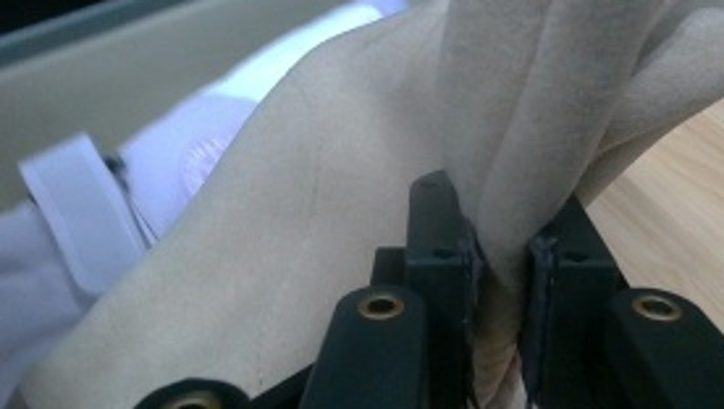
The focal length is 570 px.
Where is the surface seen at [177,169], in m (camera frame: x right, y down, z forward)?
(-0.069, -0.014, 0.225)

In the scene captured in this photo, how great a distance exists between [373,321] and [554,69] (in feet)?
0.126

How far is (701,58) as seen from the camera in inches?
3.11

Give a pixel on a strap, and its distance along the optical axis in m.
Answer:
(72, 195), 0.220 m

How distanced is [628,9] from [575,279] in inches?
1.34

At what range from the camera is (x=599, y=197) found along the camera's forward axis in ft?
0.968

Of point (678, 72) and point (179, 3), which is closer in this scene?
point (678, 72)

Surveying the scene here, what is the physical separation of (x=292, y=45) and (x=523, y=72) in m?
0.195

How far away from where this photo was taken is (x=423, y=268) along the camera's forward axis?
7.5 centimetres

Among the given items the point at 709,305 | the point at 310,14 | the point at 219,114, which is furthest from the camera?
the point at 310,14

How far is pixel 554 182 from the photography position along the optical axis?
80 mm

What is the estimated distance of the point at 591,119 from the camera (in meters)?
0.073

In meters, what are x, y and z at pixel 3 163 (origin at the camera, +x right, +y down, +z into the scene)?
(-0.165, -0.019, 0.284)

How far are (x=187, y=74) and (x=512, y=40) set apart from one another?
0.265m

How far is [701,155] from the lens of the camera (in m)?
0.305

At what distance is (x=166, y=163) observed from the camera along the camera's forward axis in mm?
227

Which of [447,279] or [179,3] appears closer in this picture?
[447,279]

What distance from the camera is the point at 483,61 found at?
0.076 metres
